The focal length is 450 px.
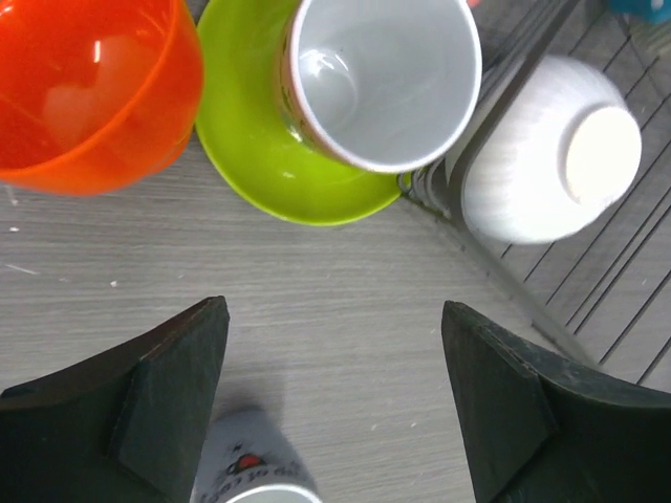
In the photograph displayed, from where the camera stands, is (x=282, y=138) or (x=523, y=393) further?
(x=282, y=138)

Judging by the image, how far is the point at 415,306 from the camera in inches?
12.95

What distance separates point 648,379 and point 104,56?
0.524m

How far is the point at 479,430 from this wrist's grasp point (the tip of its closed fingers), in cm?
6.0

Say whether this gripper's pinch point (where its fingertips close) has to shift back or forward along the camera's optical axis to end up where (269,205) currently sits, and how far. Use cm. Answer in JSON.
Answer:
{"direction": "forward", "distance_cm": 11.3}

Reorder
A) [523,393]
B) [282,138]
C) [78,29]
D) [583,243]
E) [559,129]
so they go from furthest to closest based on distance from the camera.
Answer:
[583,243] > [282,138] > [559,129] > [78,29] > [523,393]

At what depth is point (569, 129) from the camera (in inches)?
9.28

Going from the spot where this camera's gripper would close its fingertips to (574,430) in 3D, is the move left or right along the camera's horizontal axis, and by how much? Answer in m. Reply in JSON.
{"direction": "right", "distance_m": 0.037}

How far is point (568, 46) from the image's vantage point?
1.060ft

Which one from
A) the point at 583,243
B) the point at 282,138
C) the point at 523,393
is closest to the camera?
the point at 523,393

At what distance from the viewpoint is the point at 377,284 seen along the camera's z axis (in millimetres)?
315

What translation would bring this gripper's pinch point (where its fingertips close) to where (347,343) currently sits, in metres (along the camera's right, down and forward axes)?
(0.010, 0.045, 0.168)

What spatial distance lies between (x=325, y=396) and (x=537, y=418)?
0.846ft

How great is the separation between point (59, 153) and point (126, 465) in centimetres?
17.4

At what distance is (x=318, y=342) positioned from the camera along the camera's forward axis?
30.9cm

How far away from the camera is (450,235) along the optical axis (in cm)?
32.5

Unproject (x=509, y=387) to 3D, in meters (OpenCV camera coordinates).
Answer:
(0.035, 0.027, 0.090)

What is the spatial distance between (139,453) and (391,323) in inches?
9.93

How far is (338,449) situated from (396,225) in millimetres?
171

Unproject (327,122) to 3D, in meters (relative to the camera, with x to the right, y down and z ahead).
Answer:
(-0.005, -0.078, 0.272)

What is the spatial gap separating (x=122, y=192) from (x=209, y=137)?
0.057 meters

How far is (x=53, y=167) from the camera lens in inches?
6.21

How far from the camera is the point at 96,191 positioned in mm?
190

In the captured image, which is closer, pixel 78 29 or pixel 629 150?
pixel 78 29

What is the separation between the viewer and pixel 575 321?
38.7 centimetres

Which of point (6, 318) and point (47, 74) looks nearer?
point (47, 74)

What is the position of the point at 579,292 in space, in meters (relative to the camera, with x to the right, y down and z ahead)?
(0.208, 0.035, 0.381)
